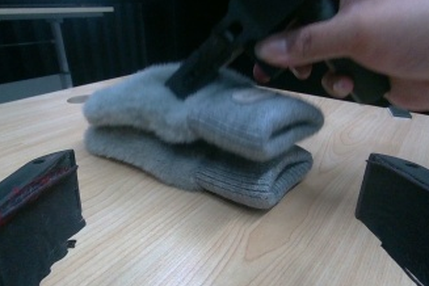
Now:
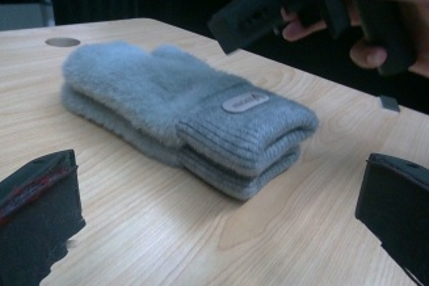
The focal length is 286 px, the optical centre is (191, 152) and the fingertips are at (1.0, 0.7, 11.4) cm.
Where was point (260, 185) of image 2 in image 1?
[278, 194]
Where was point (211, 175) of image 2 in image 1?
[229, 188]
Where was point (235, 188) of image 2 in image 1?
[253, 195]
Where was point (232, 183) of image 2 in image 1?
[250, 190]
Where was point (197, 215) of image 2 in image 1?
[221, 231]
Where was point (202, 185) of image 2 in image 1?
[223, 204]
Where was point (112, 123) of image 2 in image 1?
[132, 158]
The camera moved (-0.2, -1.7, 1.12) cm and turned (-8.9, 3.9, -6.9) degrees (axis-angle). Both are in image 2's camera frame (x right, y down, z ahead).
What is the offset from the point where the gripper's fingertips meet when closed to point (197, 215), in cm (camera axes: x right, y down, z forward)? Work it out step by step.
Same point in image 1: (221, 231)
Lens distortion: small
With the camera's turn undone = (221, 231) rotated by (8.9, -3.9, 6.9) degrees = (194, 186)
Parallax in y = 186 - 215 = -29 px
Pixels from centre = 186 - 152 = 34 px
Depth = (focal length * move down - pixels from centre * move ahead) / parallax = (286 * (-1.7) - 34 * 1.12) / (-29) = (-486.2 - 38.08) / (-29) = -524.28 / (-29) = 18.1 cm
Right of the camera = (x - centre x) * depth / focal length = (197 - 191) * 18.1 / 286 = 0.4 cm
Down from the camera = (y - centre y) * depth / focal length = (215 - 152) * 18.1 / 286 = 4.0 cm
From the fingertips = (right, down, depth) - fingertips = (0.4, 4.0, 18.1) - (1.0, 0.7, 11.4) = (-0.6, 3.3, 6.7) cm
If I closed now, would that point be between the fingertips? no
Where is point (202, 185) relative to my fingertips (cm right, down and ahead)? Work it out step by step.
Same point in image 1: (223, 204)
Lens distortion: small
With the camera's turn undone = (223, 204) rotated by (8.9, -3.9, 6.9) degrees = (199, 161)
Parallax in y = 161 - 185 = -24 px
Pixels from centre = 161 - 152 = 9 px
Depth = (focal length * move down - pixels from centre * move ahead) / parallax = (286 * (-1.7) - 9 * 1.12) / (-24) = (-486.2 - 10.08) / (-24) = -496.28 / (-24) = 20.7 cm
Right of the camera = (x - centre x) * depth / focal length = (202 - 191) * 20.7 / 286 = 0.8 cm
Down from the camera = (y - centre y) * depth / focal length = (185 - 152) * 20.7 / 286 = 2.4 cm
From the fingertips = (right, down, depth) - fingertips = (0.8, 2.4, 20.7) - (1.0, 0.7, 11.4) = (-0.2, 1.7, 9.3) cm
If I closed now, would that point be between the fingertips? no
